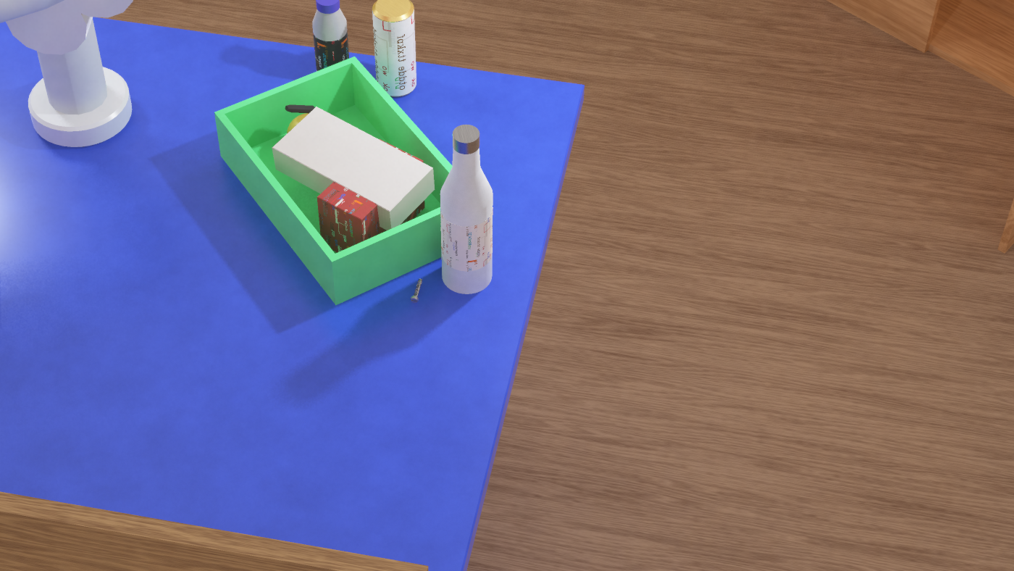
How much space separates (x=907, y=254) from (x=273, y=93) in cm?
130.5

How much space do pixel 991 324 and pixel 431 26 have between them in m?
1.22

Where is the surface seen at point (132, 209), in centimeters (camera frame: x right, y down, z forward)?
(-46.2, -9.4, 218.6)

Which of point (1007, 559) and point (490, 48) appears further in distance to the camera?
point (490, 48)

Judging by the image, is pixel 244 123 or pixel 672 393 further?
pixel 672 393

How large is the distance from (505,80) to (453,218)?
15.85 inches

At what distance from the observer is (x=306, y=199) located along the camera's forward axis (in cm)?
219.7

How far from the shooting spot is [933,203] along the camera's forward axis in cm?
314.0

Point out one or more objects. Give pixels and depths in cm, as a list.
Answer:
- can [395,46]: 226.2 cm

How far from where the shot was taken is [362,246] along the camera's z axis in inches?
80.55

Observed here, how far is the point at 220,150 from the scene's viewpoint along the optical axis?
2.24 metres

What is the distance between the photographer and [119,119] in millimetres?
2263

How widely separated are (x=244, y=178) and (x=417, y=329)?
1.052 ft

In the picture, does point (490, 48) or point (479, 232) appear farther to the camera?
point (490, 48)

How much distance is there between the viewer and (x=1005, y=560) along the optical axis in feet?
8.65

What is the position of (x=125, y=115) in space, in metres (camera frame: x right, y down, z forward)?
(-0.491, -0.219, 2.275)

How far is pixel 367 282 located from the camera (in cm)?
208.9

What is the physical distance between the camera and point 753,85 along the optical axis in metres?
3.35
